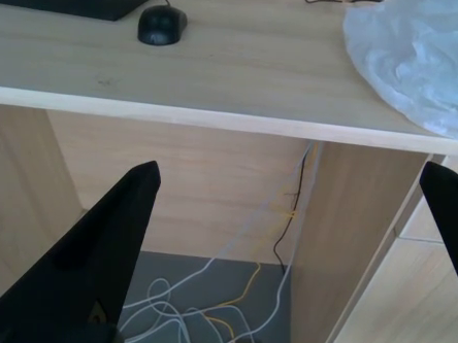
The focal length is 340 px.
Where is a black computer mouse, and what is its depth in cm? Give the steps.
Pixel: (163, 20)
Opposite edges: (138, 25), (186, 25)
Span in pixels = 186 - 138 = 48 px
Real span ≈ 6.9 cm
Depth = focal length * real span / span in pixels = 340 * 6.9 / 48 = 48.9 cm
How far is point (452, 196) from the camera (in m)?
0.11
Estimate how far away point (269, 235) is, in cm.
127.2
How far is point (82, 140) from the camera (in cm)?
98.2
